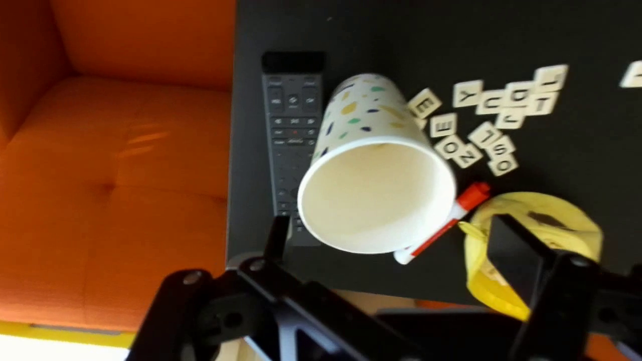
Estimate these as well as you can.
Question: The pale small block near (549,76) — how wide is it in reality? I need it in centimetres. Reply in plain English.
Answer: roughly 2.3 cm

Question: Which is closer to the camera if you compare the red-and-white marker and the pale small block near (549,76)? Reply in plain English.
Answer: The pale small block, I think.

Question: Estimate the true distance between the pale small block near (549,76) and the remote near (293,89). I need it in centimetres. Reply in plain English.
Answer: About 19.1 cm, straight-line.

